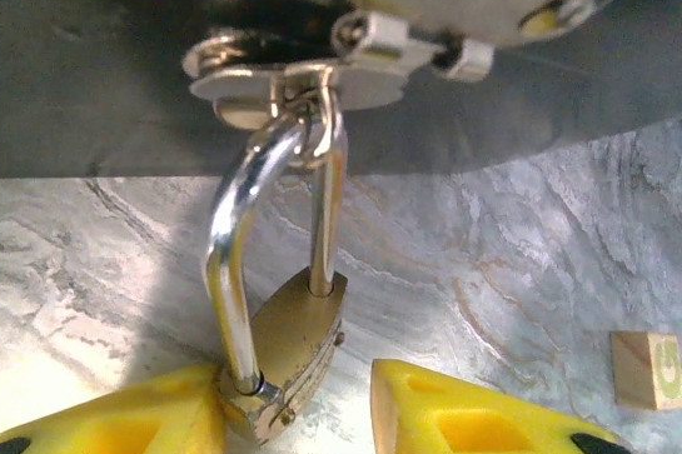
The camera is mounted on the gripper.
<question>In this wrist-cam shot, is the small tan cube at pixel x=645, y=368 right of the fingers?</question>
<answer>yep</answer>
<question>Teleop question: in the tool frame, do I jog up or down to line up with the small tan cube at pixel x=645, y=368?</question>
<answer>down</answer>
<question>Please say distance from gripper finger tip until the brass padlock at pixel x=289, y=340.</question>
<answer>approx. 1.1 centimeters</answer>
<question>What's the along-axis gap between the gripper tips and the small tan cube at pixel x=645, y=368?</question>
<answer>approx. 7.7 centimeters</answer>
